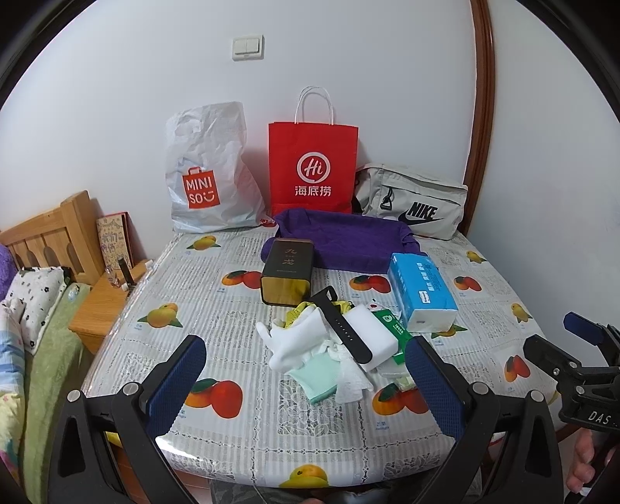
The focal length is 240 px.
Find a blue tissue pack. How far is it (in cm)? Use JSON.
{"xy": [425, 300], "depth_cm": 33.8}
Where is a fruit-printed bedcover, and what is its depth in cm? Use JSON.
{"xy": [246, 424], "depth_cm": 23.1}
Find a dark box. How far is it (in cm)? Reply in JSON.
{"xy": [287, 271], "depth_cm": 37.3}
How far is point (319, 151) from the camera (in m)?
0.551
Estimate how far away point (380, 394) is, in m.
0.270
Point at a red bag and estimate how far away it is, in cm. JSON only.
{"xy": [313, 158], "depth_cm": 56.2}
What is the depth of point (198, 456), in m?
0.187
